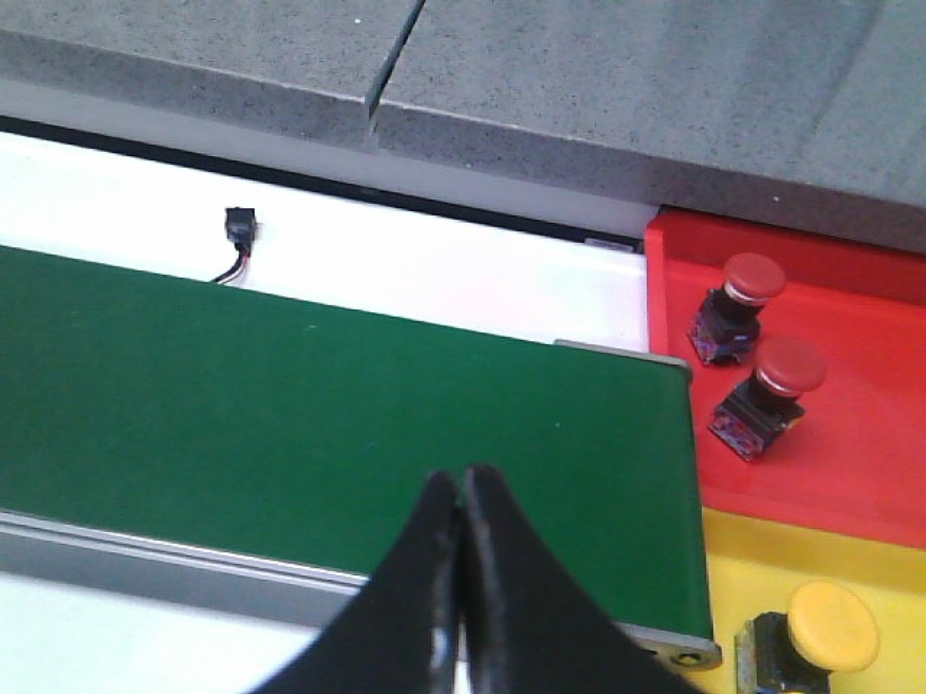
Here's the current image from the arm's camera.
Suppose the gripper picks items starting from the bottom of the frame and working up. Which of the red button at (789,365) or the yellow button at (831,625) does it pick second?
The red button.
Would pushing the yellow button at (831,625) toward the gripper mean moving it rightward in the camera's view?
No.
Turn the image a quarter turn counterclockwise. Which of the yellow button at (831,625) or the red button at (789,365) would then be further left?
The red button.
